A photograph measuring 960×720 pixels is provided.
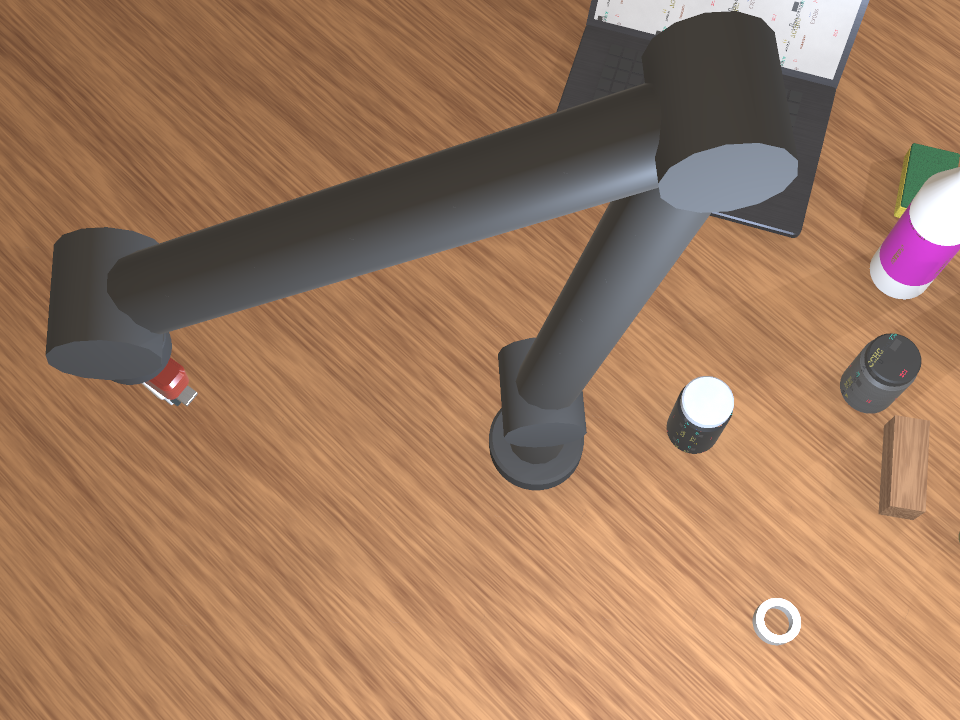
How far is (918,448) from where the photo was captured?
4.375 feet

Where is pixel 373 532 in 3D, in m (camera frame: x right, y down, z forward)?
(-0.124, 0.201, 1.350)

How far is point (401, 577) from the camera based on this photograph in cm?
133.1

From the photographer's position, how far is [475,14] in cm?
160.4

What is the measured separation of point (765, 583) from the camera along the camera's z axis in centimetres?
132.3

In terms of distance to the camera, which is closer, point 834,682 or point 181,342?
point 834,682

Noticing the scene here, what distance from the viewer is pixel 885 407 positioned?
1.375 meters

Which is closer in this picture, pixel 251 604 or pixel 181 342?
pixel 251 604

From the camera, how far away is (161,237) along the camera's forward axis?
148.8 cm

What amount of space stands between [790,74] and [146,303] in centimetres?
102.0

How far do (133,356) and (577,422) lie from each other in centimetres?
46.6

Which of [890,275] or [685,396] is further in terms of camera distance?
[890,275]

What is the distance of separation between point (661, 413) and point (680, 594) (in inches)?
8.54

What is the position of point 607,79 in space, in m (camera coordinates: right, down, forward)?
(0.171, -0.376, 1.550)

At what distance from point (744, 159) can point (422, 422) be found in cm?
77.2

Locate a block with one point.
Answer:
(904, 467)

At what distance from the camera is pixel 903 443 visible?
1336 millimetres

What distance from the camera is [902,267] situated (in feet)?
4.527
